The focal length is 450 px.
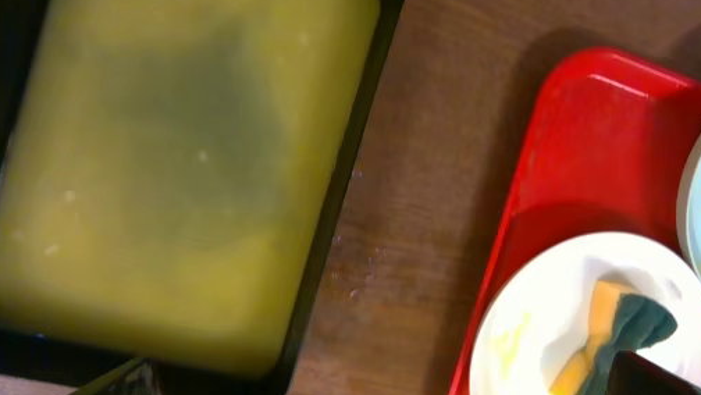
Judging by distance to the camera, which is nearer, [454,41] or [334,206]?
[334,206]

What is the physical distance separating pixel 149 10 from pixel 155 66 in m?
0.030

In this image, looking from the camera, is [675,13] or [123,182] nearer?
[123,182]

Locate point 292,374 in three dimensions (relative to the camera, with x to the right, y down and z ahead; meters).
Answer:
(-0.034, 0.106, 0.268)

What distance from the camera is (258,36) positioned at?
27.3 cm

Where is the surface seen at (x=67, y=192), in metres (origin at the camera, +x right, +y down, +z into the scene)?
(-0.157, -0.002, 0.265)

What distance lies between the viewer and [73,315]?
26.7 centimetres

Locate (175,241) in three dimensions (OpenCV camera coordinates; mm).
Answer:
(-102, 26, 273)

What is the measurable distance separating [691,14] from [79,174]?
415mm

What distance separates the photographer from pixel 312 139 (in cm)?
27.9

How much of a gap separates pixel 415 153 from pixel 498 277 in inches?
3.97

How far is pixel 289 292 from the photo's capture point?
0.281 meters

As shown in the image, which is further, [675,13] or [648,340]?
[675,13]

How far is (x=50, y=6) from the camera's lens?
261 mm

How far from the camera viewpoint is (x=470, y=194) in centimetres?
29.5

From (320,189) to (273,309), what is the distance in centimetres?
7.9

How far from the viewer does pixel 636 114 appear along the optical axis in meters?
0.302

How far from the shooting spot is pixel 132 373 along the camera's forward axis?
0.088 meters

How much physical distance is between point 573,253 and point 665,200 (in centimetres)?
8.8

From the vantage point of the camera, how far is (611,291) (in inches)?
11.49

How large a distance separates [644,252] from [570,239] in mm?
58
